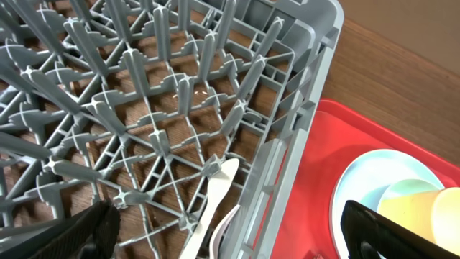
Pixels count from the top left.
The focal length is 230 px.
Is the red tray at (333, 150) further left than the gripper is? no
Hey, is the yellow cup within 46 cm of your fingertips right now? yes
The spoon at (219, 183): left or right of the hand? left
